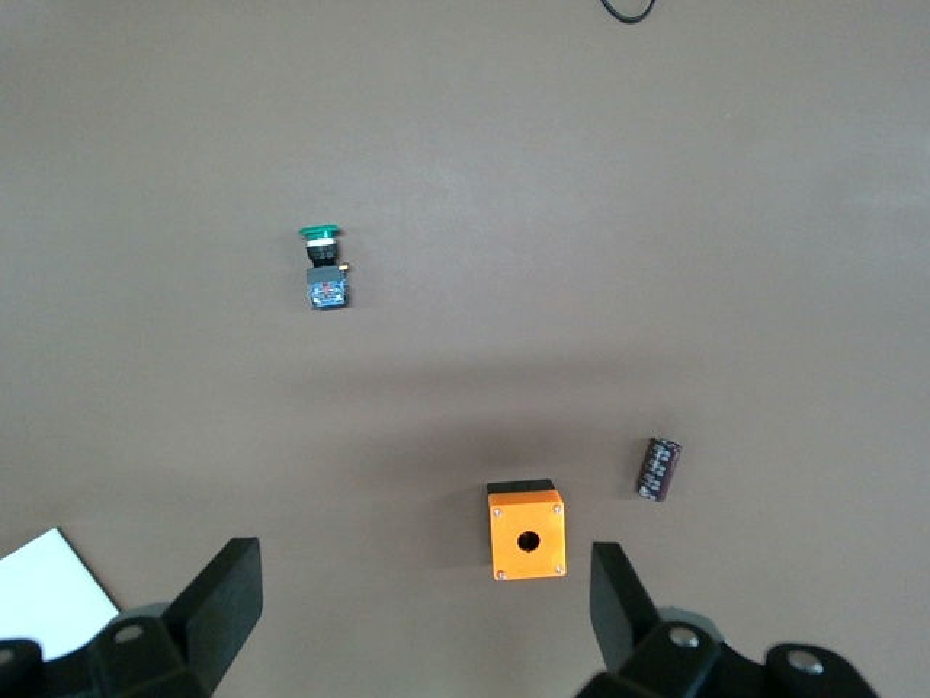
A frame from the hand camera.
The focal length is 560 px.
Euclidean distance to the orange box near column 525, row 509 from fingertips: 40.9 cm
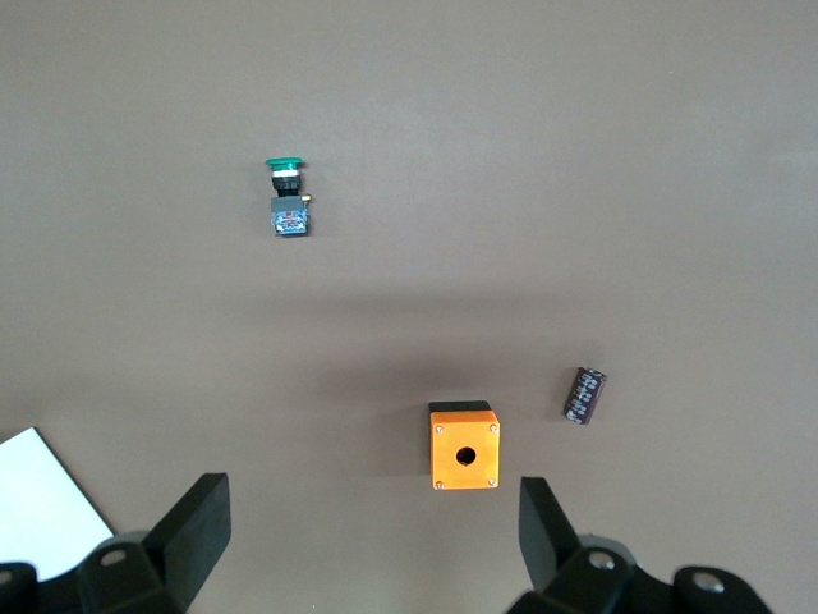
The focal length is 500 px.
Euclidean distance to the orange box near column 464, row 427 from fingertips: 38.7 cm
